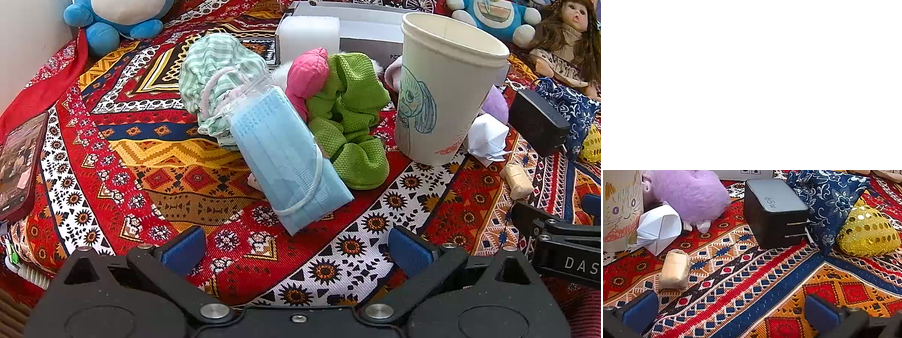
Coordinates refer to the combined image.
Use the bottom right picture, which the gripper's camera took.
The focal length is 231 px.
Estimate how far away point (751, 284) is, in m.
0.17
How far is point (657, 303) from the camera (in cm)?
12.7
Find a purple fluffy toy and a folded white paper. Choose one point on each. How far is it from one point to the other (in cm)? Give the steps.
Purple fluffy toy: pixel (687, 192), depth ≈ 20.0 cm
Folded white paper: pixel (659, 228), depth ≈ 17.3 cm
Difference in the image plane ≈ 3.8 cm
Depth difference = 20.0 - 17.3 = 2.7 cm
Distance = √(difference in the image plane² + depth difference²) = √(3.8² + 2.7²) = 4.7 cm
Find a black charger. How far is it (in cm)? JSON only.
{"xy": [772, 213], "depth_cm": 17.9}
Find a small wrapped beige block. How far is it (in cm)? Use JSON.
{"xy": [674, 270], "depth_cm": 15.9}
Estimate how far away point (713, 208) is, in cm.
21.3
